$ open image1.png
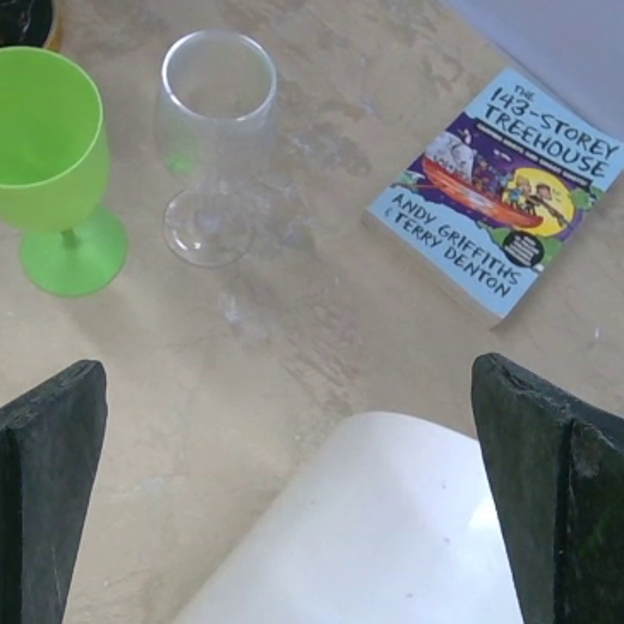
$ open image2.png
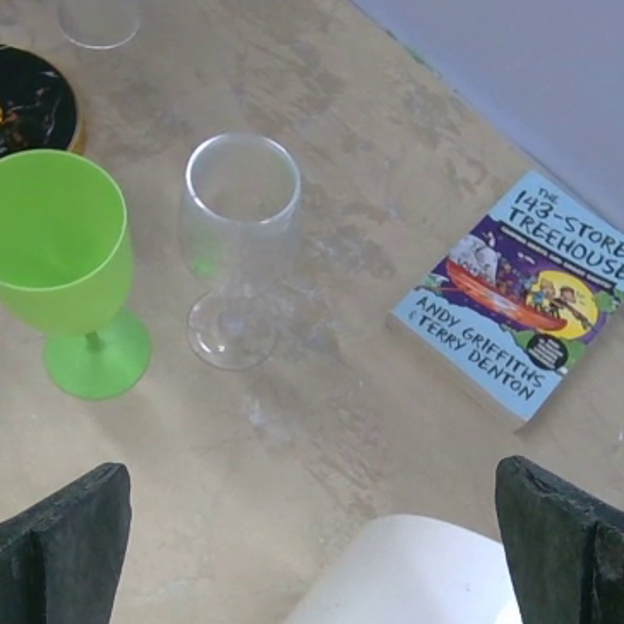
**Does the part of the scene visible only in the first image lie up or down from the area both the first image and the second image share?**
down

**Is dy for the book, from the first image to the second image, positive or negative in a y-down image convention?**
positive

